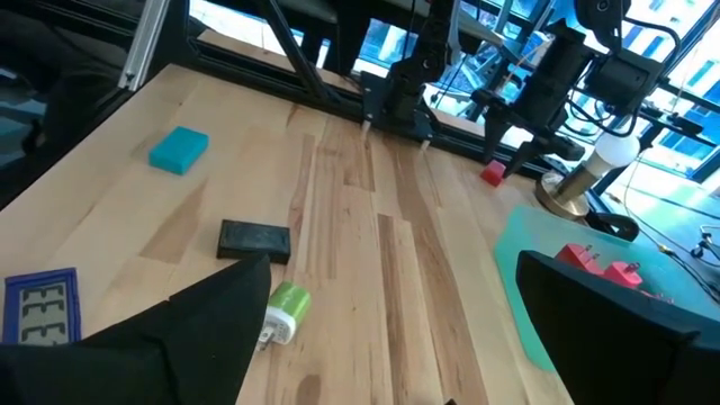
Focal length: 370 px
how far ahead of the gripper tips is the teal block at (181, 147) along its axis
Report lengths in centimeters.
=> Approx. 28.0 centimetres
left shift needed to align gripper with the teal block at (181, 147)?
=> Yes
